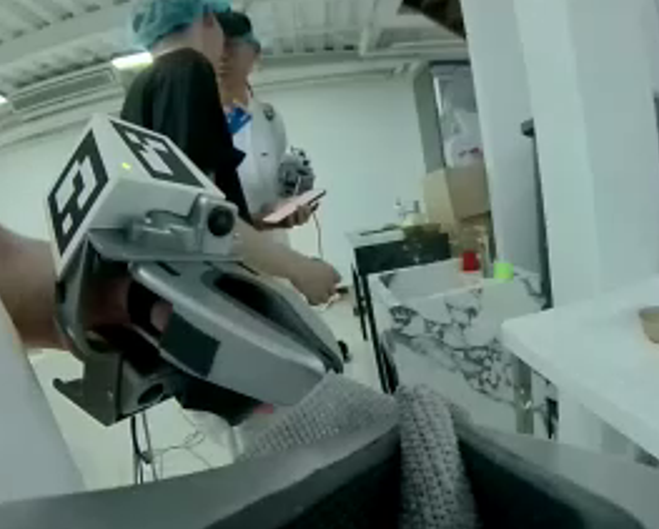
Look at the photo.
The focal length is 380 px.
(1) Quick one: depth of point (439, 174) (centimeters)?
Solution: Roughly 186.2 cm.
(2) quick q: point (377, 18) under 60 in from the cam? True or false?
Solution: false
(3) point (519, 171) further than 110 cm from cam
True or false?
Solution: true
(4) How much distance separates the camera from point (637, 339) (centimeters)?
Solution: 54.3 cm, roughly.
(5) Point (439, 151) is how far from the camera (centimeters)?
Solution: The camera is 255.4 cm from point (439, 151).
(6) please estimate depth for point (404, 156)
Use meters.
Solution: 3.548 m or so.
